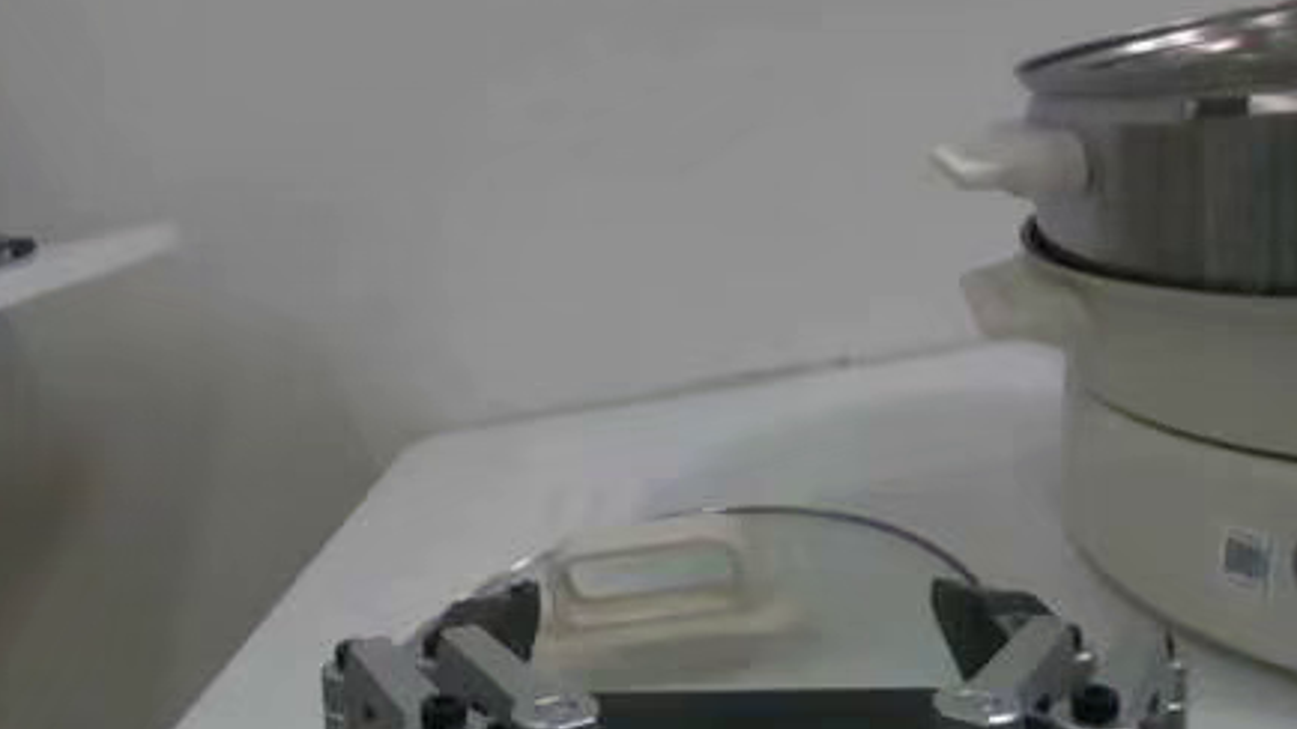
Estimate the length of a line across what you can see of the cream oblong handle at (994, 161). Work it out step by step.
Real size ≈ 5.9 cm
Endpoints: (933, 161), (1086, 161)
Size in pixels = 1086 − 933 = 153 px
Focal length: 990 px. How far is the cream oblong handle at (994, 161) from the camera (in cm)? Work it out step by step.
Distance from the camera = focal length × real size ÷ size in pixels = 990 × 5.9 ÷ 153 = 38.2 cm
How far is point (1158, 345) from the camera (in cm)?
34.5
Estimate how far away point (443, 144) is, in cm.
73.8
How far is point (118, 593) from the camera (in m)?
0.879
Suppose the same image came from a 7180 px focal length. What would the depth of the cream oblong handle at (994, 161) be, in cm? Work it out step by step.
Distance from the camera = focal length × real size ÷ size in pixels = 7180 × 5.9 ÷ 153 = 276.9 cm
